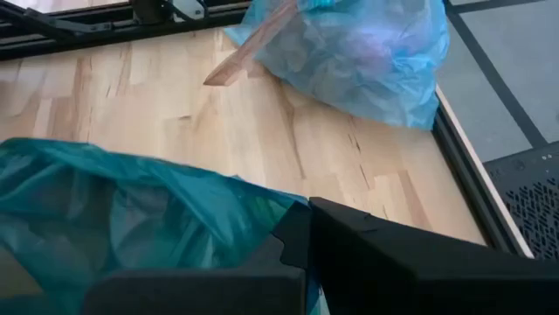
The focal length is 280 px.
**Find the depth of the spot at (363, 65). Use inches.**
13.0 inches

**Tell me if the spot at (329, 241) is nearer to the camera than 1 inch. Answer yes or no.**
No

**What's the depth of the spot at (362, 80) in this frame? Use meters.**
0.332 meters

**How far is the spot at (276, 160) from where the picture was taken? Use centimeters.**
36.8 centimeters

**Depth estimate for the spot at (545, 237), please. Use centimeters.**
50.4 centimeters

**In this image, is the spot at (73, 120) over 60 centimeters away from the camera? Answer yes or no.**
No

